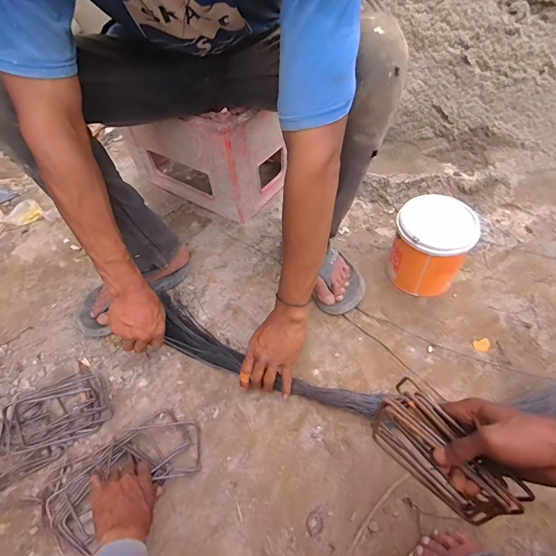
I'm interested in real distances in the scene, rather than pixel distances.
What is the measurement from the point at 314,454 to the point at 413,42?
3.853ft

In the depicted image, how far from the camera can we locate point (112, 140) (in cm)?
141.2

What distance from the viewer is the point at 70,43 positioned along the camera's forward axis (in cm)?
50.1

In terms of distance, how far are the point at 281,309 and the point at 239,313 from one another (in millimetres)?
244

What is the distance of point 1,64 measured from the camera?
47.8cm

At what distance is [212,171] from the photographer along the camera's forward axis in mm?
956

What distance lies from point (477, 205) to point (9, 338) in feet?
4.065

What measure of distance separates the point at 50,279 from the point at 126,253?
18.86 inches

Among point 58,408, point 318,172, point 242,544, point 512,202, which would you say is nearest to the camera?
point 318,172

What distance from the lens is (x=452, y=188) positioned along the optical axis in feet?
3.420

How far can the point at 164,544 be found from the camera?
587mm

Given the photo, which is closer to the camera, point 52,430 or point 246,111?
point 52,430

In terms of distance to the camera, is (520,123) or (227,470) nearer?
(227,470)

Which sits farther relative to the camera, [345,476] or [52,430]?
[52,430]

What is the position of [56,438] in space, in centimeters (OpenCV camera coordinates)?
(-41.9, 30.2, 70.7)

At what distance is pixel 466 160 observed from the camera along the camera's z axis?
3.615 feet

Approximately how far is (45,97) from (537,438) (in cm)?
68.3

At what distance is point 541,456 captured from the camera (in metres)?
0.335

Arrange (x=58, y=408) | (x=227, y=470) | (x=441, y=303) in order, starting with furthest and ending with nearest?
(x=441, y=303) > (x=58, y=408) > (x=227, y=470)

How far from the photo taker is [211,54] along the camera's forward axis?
2.292 feet

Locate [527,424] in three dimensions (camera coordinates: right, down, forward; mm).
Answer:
(234, 137, 351)

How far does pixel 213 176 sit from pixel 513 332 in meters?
0.794

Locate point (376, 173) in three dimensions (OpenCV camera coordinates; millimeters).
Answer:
(289, -305, 1098)
